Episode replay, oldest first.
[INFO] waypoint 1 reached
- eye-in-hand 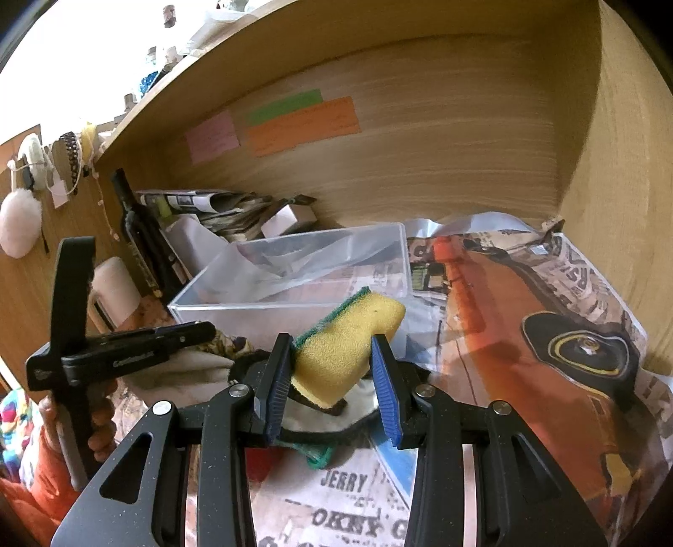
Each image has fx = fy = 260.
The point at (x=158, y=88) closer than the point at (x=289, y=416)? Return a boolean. False
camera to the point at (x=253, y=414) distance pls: 2.6 inches.
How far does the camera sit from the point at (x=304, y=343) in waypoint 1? 4.6 inches.
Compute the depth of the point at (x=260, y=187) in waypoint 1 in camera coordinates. 18.7 inches.
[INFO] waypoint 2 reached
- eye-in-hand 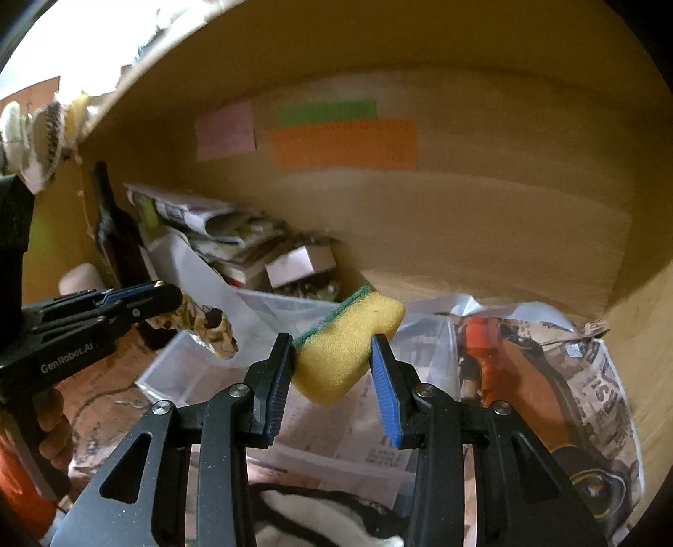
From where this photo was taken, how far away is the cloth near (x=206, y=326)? 7.4 inches.
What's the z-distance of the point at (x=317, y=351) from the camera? 4.6 inches.
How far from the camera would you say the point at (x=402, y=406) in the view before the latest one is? 2.6 inches.
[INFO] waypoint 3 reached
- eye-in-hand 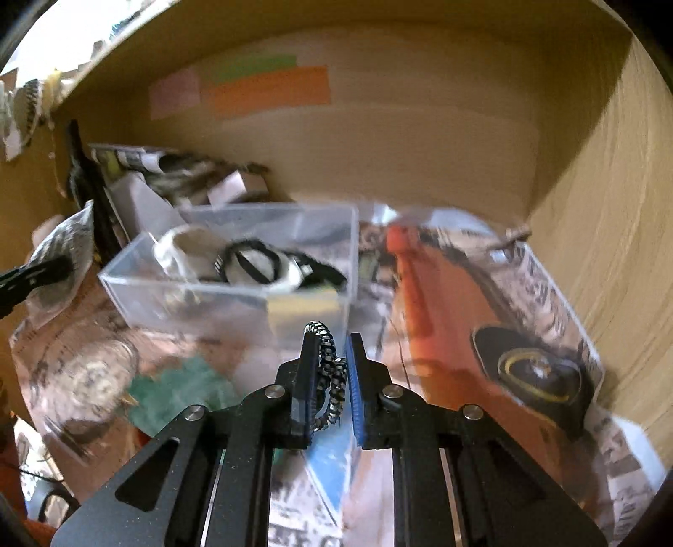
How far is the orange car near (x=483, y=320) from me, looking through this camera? 9.4 inches.
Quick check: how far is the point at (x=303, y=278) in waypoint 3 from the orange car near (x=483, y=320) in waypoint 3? 7.6 inches.
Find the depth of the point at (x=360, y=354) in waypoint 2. 4.6 inches.
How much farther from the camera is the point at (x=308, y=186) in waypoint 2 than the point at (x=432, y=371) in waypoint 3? 6.0 inches.
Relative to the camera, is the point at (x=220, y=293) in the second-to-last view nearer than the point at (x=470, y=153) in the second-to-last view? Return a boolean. False
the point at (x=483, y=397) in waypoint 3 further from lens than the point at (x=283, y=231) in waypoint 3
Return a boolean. False
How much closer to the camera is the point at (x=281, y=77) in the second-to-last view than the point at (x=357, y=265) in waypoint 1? 5.3 inches.
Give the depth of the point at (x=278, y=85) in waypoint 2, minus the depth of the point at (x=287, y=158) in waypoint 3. -3.9 inches.
